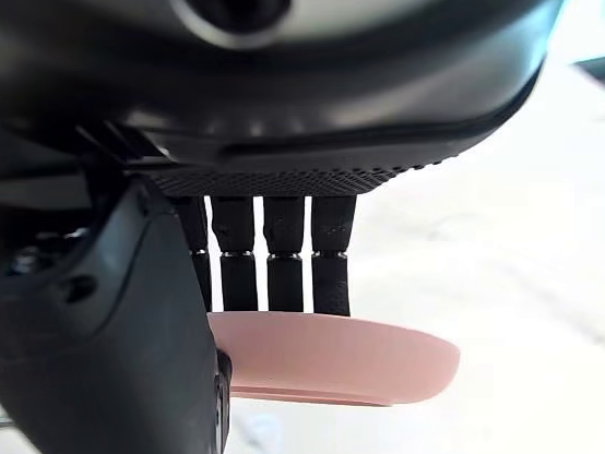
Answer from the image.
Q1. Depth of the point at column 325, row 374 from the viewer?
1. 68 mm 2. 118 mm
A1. 2. 118 mm

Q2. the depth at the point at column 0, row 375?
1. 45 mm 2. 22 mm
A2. 1. 45 mm

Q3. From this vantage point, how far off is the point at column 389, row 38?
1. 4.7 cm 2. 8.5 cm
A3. 1. 4.7 cm

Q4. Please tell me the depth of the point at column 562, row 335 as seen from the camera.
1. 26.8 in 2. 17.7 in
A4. 2. 17.7 in

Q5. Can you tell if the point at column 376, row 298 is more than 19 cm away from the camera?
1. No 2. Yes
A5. 2. Yes

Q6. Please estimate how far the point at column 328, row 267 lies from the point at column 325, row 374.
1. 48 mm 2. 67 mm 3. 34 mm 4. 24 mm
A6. 1. 48 mm

